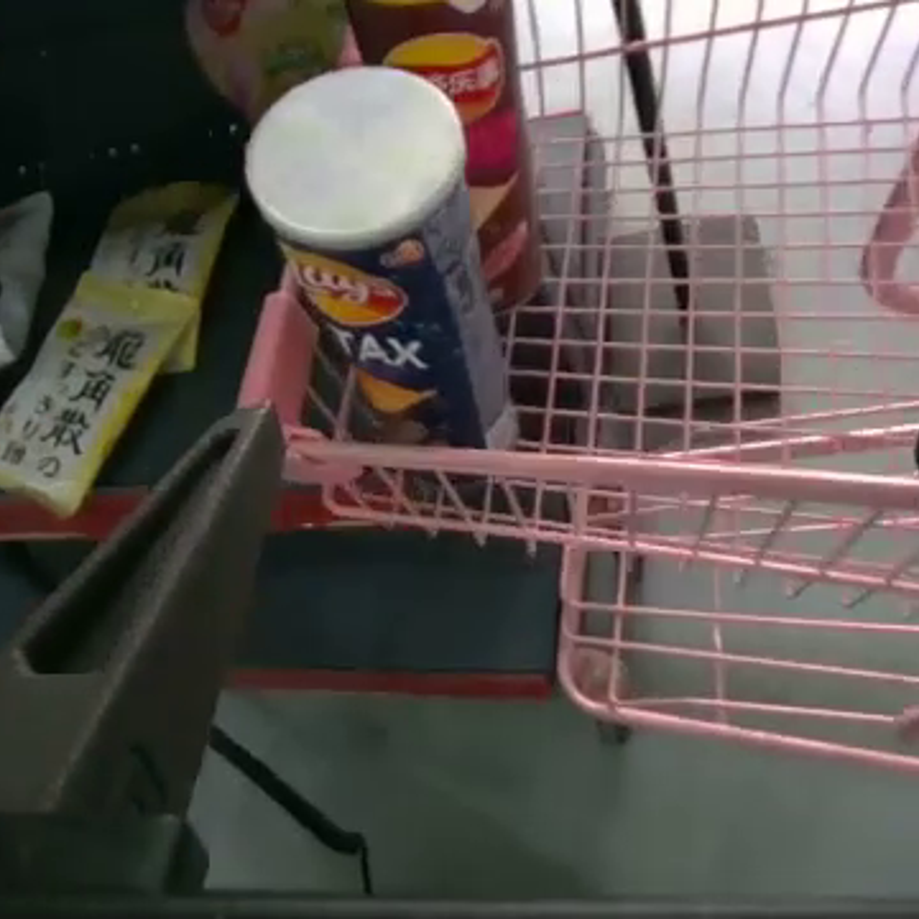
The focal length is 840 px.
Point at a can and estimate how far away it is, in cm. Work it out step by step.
Position in the image: (358, 151)
Endpoints: (299, 282), (477, 249)
Size in the image = √((477 − 299)² + (282 − 249)²) = 181 px
Actual size ≈ 6.0 cm
Distance from the camera = focal length × actual size / size in the image = 840 × 6.0 / 181 = 27.8 cm
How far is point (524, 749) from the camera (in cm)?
96.2
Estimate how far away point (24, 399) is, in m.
0.64
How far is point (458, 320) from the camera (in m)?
0.31
